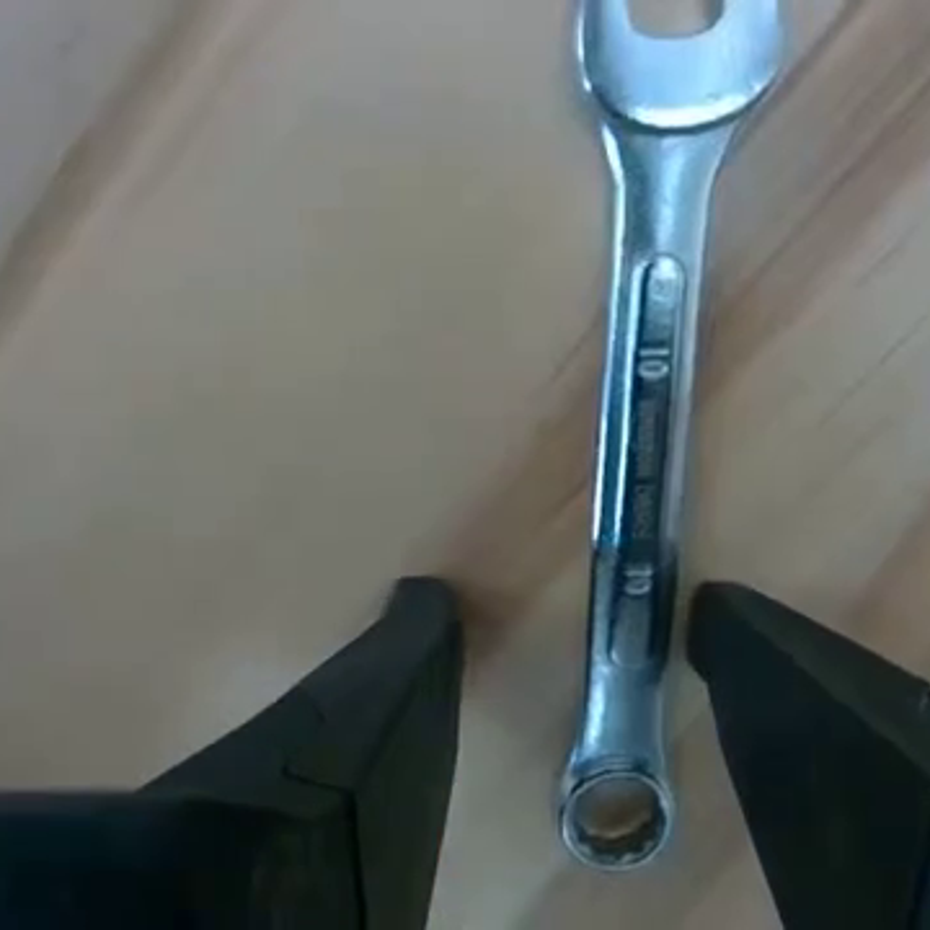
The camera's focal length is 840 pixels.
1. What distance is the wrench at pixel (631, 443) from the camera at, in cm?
9.3 cm
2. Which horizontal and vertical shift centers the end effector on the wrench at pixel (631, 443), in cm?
0.3 cm to the right, 2.7 cm up
